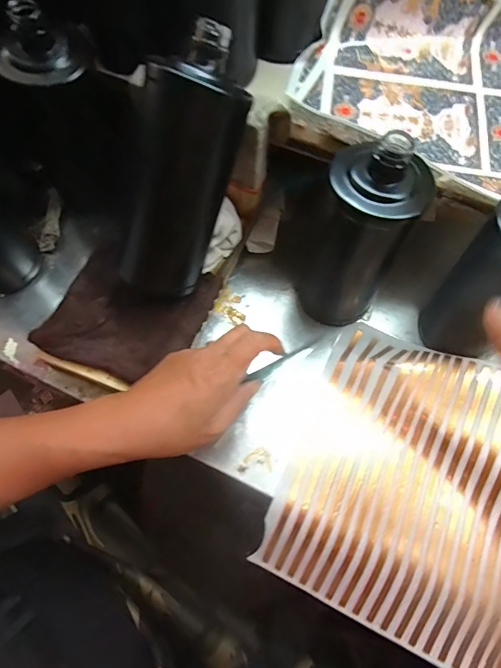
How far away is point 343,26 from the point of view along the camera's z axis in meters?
0.384

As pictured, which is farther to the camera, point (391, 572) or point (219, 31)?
point (391, 572)

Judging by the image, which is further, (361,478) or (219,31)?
(361,478)

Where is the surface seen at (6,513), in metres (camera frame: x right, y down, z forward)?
(-0.224, 0.165, 0.368)

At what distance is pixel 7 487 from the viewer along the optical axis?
11.06 inches

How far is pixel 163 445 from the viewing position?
29.1cm

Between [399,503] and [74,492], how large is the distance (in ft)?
1.218

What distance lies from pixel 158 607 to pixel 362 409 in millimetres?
288

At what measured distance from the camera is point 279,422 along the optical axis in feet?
1.255

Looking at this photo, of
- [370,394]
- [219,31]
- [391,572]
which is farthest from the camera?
[370,394]

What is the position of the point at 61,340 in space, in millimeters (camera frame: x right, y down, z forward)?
(-167, 6, 355)

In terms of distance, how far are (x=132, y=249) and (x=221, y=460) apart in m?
0.204

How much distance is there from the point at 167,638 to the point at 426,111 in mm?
560

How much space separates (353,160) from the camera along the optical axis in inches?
12.13

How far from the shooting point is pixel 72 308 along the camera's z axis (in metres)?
0.372

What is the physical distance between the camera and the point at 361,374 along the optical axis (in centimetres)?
40.0

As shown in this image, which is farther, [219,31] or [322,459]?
[322,459]

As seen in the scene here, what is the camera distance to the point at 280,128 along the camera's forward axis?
344mm

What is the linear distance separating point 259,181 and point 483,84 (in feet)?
0.769

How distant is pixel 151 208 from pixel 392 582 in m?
0.367

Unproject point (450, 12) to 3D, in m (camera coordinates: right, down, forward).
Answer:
(0.191, -0.307, 0.383)

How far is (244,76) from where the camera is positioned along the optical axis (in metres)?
0.369

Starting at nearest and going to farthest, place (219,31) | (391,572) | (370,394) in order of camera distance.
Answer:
(219,31) → (391,572) → (370,394)
